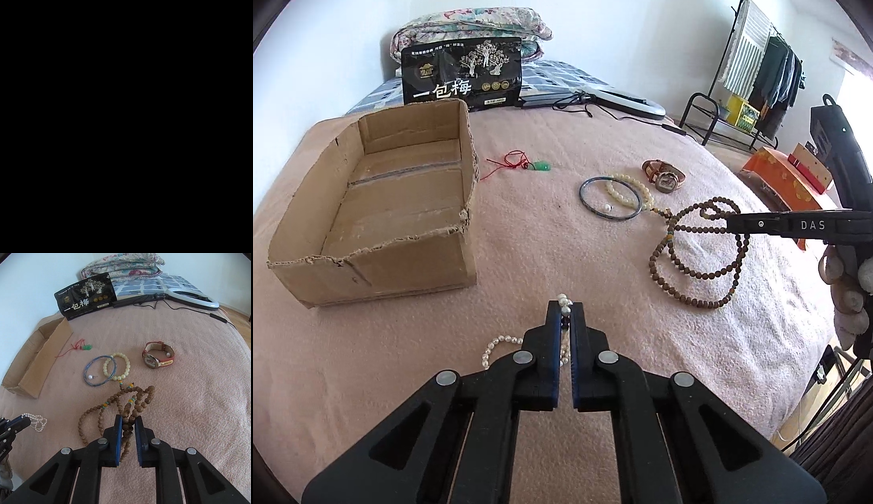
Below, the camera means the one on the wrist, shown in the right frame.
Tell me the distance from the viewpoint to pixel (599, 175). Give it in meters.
Its depth is about 0.30 m.

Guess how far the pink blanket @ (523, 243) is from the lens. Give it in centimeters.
21 cm, roughly.

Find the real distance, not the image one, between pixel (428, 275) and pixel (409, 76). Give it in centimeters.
About 39 cm, straight-line.

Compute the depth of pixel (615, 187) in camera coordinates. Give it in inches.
The camera is 11 in from pixel (615, 187).

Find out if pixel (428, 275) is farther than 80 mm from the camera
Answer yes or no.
Yes.

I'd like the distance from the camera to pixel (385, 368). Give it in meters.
0.12 m or so.

